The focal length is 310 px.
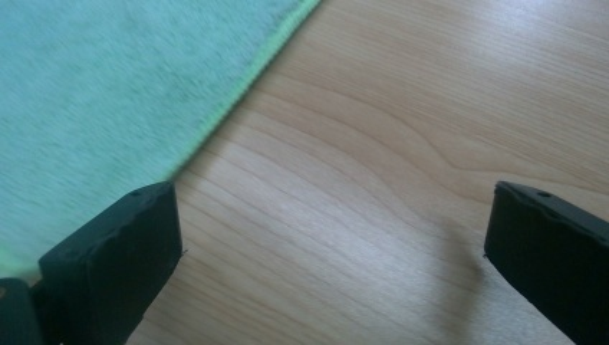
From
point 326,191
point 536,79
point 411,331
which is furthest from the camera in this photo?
point 536,79

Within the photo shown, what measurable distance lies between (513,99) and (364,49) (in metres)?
0.067

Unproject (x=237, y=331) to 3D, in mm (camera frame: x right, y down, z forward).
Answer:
(-20, 48, 94)

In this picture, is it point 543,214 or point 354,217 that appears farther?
point 354,217

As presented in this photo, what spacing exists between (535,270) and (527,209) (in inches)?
0.56

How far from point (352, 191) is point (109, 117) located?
105mm

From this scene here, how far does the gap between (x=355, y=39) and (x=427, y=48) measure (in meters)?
0.033

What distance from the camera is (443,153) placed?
120 millimetres

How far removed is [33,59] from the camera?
146 mm

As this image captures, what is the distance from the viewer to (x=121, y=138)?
0.411 feet

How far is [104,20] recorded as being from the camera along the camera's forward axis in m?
0.157

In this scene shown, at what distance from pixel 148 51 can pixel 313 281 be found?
0.422 feet

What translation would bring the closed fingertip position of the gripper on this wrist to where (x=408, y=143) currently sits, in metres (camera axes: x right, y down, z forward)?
(0.032, -0.018, 0.009)

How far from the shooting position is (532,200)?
0.072 m

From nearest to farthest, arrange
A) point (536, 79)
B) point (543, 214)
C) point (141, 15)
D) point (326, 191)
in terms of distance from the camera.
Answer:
1. point (543, 214)
2. point (326, 191)
3. point (536, 79)
4. point (141, 15)

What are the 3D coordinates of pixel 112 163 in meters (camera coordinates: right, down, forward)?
(-0.074, -0.003, 0.121)

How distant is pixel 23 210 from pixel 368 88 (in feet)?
0.461

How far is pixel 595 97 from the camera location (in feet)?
0.423

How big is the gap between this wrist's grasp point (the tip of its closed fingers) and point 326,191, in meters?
0.002

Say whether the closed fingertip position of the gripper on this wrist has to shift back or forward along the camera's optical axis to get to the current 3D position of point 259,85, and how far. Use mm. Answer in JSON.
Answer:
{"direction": "forward", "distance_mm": 24}

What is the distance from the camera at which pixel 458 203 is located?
0.111 metres

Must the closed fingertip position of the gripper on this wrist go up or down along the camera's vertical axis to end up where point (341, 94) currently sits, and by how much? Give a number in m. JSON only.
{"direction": "up", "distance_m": 0.040}

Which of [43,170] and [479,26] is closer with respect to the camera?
[43,170]

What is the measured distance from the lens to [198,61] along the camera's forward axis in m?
0.143

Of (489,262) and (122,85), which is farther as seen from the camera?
(122,85)

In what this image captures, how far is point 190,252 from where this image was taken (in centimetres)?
10.5

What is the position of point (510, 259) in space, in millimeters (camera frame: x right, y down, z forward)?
(52, 22, 78)
